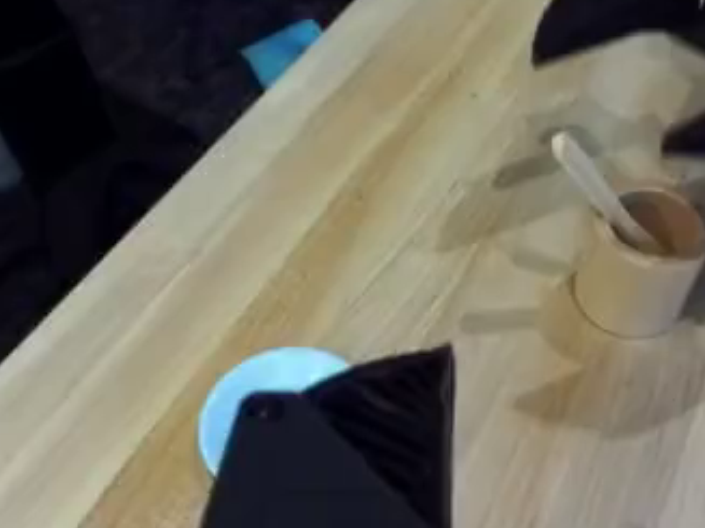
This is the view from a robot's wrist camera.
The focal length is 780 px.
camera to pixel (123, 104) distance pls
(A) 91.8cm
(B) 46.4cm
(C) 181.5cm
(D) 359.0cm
C
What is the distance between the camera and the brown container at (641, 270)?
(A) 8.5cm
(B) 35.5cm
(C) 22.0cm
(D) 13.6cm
B
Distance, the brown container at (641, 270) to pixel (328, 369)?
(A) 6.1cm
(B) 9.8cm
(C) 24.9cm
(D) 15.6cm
D
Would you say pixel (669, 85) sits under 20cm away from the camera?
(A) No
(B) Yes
A
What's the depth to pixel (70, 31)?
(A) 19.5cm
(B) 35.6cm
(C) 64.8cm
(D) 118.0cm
D
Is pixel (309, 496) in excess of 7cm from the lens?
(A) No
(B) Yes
B
